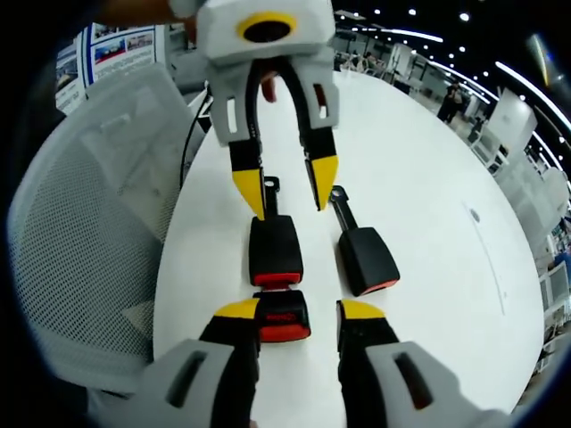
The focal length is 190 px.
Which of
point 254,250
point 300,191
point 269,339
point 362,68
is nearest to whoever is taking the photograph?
point 269,339

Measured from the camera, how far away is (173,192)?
0.25 m

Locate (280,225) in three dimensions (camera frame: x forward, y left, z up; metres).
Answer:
(0.193, 0.011, -0.007)

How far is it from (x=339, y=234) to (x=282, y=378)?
0.577ft

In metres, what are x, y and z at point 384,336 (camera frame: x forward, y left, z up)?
(0.066, -0.042, -0.054)

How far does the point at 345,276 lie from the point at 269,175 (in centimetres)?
17.6

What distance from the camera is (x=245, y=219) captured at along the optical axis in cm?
22.5

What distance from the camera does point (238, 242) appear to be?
20.7cm

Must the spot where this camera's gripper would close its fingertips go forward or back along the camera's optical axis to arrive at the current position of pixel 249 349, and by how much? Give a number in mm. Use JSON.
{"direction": "back", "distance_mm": 62}

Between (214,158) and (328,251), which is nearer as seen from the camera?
(328,251)

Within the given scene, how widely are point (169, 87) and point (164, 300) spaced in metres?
0.34

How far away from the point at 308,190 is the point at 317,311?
0.533 ft

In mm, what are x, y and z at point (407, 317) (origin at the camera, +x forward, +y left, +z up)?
(171, -138, -118)

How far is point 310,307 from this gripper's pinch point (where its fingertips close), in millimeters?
58

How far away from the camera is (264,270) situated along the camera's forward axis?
160 millimetres

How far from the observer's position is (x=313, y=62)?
0.10 metres

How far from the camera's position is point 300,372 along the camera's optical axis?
134 mm

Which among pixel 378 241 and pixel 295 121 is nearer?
pixel 378 241

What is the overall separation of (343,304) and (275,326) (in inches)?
2.51

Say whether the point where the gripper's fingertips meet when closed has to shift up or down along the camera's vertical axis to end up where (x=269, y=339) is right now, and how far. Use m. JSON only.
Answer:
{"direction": "down", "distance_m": 0.038}

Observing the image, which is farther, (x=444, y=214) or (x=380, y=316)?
(x=444, y=214)

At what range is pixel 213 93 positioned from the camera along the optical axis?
105 millimetres

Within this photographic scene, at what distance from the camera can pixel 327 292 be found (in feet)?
0.61

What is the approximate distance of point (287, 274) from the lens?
163mm

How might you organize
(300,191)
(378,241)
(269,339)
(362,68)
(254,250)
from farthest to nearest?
1. (362,68)
2. (300,191)
3. (378,241)
4. (254,250)
5. (269,339)

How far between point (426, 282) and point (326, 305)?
5.83 inches

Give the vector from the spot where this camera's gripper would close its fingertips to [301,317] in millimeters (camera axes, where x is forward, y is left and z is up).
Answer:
(13, -4, -19)
